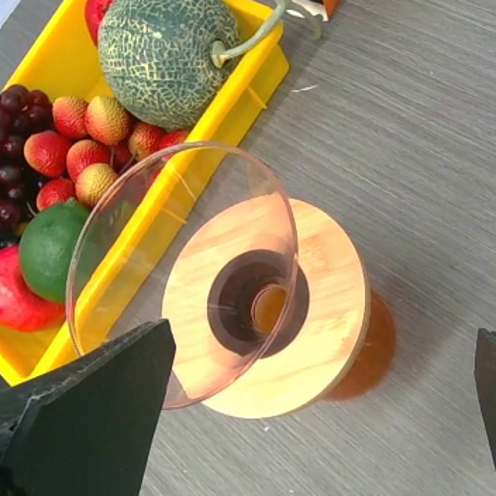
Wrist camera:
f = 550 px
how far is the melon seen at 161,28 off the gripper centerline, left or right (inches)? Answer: Looks like 4.9 in left.
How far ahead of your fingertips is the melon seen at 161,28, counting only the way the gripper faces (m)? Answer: 0.319 m.
